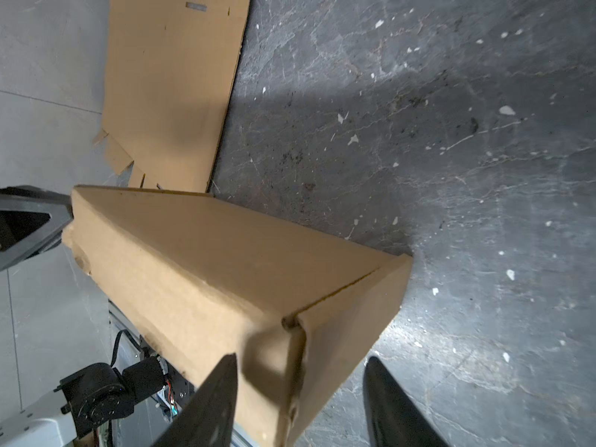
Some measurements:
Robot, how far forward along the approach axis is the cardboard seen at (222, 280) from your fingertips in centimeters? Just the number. 3.5
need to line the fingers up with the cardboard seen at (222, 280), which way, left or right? left
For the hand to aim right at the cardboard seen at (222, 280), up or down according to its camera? up
